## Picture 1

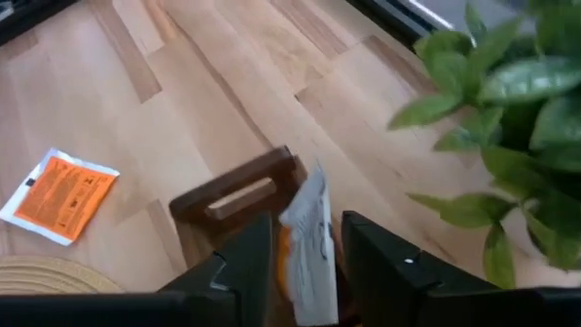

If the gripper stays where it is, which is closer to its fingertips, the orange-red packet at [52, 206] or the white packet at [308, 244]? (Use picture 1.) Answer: white packet
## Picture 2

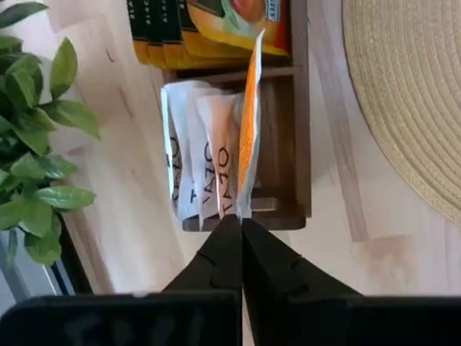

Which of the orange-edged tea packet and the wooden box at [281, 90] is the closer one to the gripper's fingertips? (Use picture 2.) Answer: orange-edged tea packet
